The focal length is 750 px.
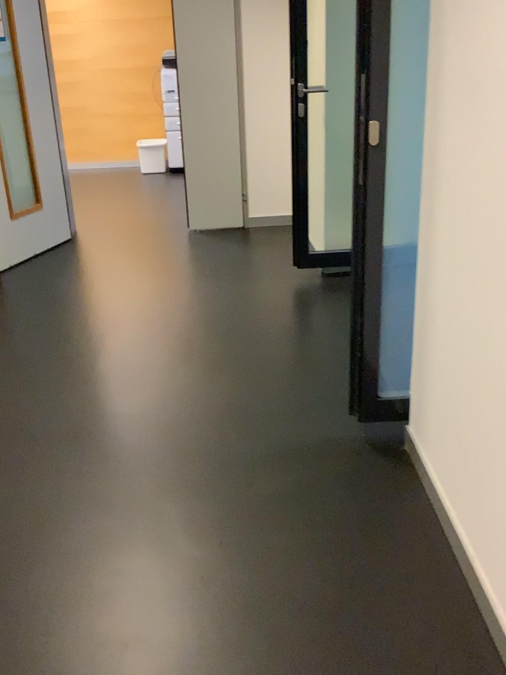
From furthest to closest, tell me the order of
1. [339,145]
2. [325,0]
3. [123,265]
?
[123,265]
[339,145]
[325,0]

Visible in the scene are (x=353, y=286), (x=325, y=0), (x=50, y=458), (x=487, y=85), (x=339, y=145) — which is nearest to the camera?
(x=487, y=85)

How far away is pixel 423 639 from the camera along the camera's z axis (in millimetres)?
1806

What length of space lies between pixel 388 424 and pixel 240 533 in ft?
2.31

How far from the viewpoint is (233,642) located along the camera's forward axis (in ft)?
5.97

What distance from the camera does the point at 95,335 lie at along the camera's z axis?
12.4 feet

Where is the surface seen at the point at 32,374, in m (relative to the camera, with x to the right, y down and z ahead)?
(-1.00, 0.17, 3.38)

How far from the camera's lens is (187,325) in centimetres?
385

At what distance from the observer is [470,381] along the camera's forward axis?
6.33ft

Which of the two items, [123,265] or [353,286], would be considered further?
[123,265]

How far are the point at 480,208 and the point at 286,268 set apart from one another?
293 centimetres

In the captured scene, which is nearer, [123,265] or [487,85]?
[487,85]

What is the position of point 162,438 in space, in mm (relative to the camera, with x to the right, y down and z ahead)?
(-335, 373, 2782)

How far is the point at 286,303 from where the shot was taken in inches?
160

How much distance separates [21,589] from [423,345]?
4.51ft

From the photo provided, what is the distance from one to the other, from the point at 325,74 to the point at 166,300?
1484 millimetres

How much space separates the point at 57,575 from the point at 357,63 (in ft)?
5.58

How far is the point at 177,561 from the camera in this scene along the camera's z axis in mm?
2115

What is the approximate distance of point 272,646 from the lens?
1807mm

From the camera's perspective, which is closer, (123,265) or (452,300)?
(452,300)

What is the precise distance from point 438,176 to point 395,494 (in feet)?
3.20

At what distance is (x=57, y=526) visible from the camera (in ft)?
7.52

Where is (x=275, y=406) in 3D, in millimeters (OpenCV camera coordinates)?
(90, 272, 2972)
